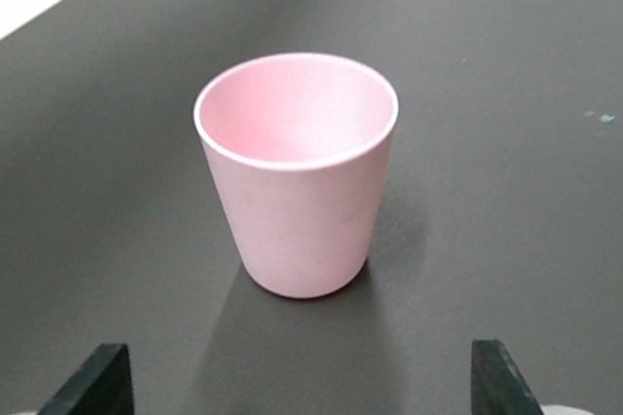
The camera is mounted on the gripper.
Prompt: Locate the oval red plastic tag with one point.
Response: I don't see the oval red plastic tag anywhere in the frame.

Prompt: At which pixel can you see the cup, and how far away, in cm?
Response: (294, 171), 19.2 cm

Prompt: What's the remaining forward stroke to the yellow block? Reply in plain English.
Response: This photo doesn't show any yellow block.

